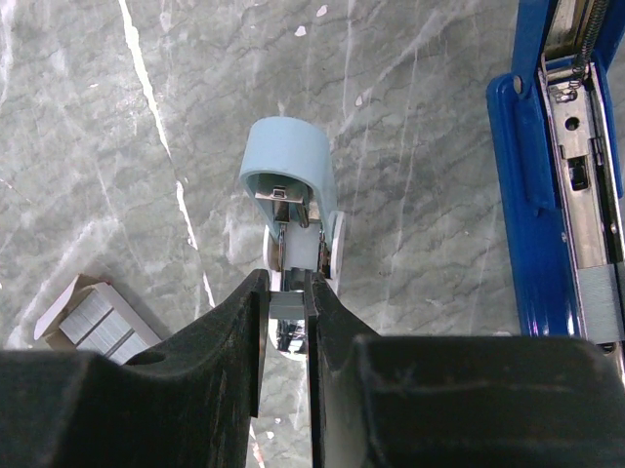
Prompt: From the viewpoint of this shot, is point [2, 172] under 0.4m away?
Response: Yes.

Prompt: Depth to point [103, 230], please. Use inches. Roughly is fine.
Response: 8in.

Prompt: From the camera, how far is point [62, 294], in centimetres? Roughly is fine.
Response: 19cm.

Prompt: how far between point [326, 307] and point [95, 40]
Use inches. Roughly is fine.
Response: 6in.

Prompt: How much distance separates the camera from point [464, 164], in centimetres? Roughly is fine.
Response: 16cm.

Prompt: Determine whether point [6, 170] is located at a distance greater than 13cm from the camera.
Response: Yes.

